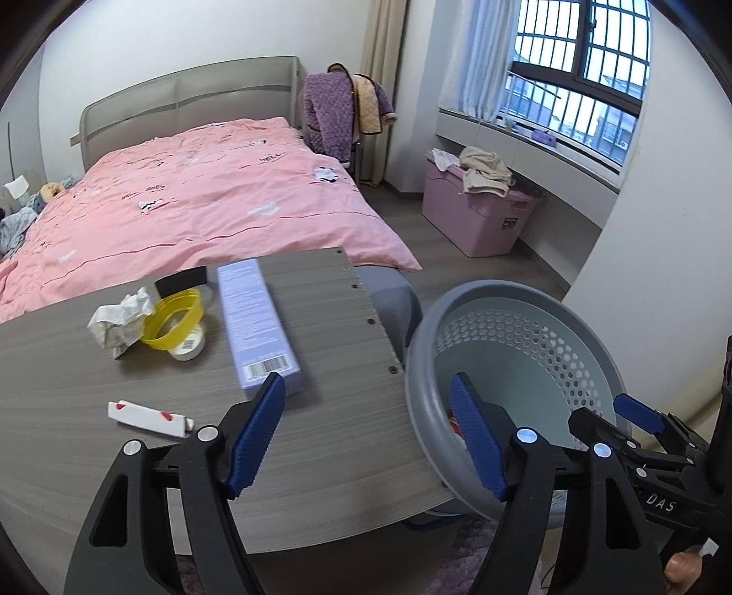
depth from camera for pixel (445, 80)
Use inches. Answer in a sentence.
Pixel (445, 80) sits 55.0in from the camera.
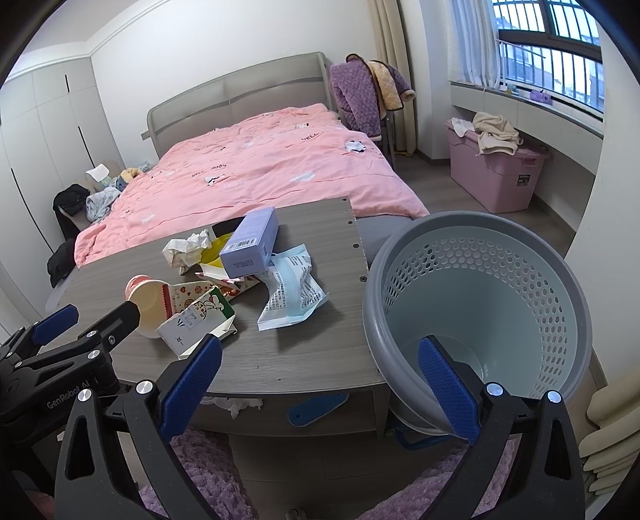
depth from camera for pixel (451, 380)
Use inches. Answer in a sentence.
Pixel (451, 380) sits 3.0in from the camera.
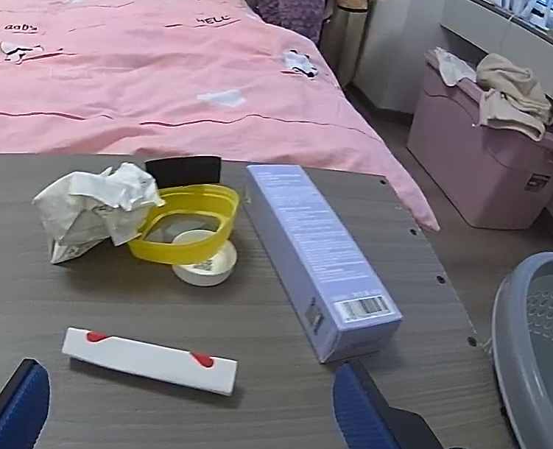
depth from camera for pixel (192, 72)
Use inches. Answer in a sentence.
Pixel (192, 72) sits 29.6in from the camera.
